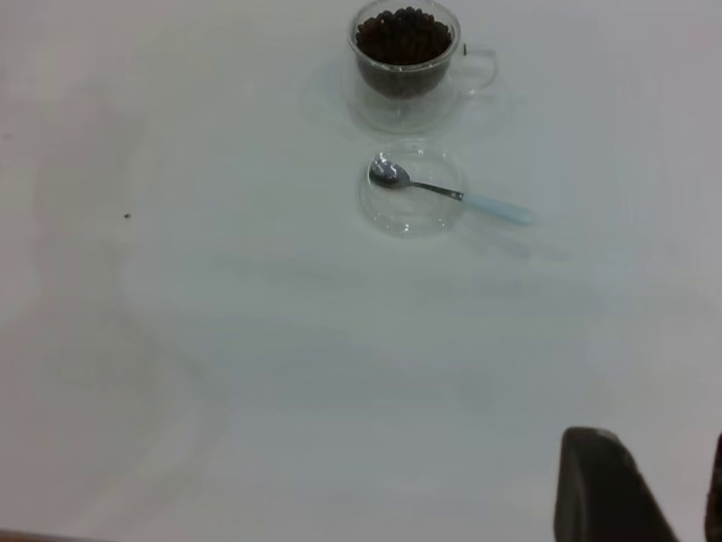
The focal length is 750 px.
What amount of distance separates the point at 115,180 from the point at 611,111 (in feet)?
1.35

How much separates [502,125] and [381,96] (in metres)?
0.11

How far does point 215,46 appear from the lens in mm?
684

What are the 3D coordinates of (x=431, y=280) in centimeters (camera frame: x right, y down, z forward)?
(5.1, 0.7, 54.8)

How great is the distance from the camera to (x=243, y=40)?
0.69m

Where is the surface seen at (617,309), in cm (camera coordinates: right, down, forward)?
(18.1, 2.7, 53.2)

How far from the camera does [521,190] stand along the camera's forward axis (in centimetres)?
59.1

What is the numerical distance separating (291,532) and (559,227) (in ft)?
0.97

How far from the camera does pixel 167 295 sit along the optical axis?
1.781 ft

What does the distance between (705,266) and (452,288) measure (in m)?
0.18

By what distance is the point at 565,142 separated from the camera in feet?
2.02

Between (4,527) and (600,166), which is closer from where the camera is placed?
(4,527)

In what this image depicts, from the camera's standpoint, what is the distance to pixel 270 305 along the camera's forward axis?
1.763 feet

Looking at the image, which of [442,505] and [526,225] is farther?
[526,225]

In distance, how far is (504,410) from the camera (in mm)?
492

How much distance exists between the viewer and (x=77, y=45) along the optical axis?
2.248ft

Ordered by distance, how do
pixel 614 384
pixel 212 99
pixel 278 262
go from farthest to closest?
pixel 212 99 > pixel 278 262 > pixel 614 384

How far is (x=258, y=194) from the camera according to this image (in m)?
0.59

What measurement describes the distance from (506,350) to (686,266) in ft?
0.50

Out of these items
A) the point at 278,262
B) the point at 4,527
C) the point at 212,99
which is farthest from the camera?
the point at 212,99

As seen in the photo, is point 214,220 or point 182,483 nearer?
point 182,483

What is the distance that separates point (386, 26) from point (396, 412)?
0.30 m

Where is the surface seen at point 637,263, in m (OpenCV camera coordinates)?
(0.203, -0.005, 0.552)
